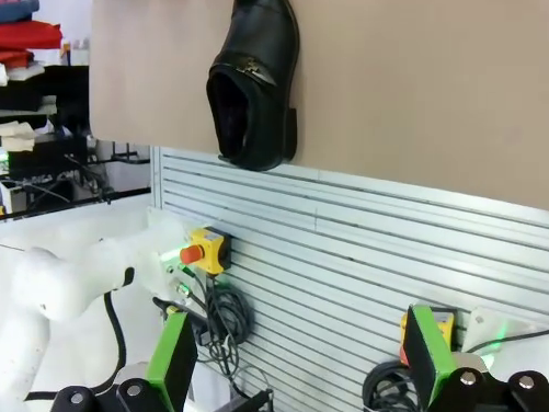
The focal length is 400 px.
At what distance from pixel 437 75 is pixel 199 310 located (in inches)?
30.57

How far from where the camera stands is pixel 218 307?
876mm

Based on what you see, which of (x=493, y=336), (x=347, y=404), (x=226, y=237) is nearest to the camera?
(x=493, y=336)

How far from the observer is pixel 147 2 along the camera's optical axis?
683 mm

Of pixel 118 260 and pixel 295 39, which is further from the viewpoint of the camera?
pixel 118 260

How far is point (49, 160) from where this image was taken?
269.9 cm

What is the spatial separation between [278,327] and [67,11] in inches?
140.45

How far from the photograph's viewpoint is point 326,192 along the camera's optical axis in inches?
26.19

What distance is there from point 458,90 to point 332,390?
0.624 metres

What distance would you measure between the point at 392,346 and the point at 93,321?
1249 mm

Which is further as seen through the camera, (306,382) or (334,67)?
(306,382)

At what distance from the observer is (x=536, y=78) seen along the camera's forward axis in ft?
1.007

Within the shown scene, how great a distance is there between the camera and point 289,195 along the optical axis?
718mm

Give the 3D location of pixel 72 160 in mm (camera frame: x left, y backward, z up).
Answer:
(1576, -2822, 352)

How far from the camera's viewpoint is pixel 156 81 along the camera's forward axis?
69.7cm

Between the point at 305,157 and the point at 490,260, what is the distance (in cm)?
29.7

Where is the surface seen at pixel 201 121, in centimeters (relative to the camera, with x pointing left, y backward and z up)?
(12.0, -63.0, 13.8)

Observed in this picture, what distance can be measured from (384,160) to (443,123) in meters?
0.082

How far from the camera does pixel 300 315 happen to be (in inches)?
29.76

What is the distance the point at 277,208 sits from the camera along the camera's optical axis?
74.3 cm

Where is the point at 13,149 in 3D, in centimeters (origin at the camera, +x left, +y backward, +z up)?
(124.7, -160.1, 26.7)

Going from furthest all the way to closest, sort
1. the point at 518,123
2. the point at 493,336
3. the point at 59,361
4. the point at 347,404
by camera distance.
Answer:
the point at 59,361 → the point at 347,404 → the point at 493,336 → the point at 518,123

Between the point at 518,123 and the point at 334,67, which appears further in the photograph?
the point at 334,67
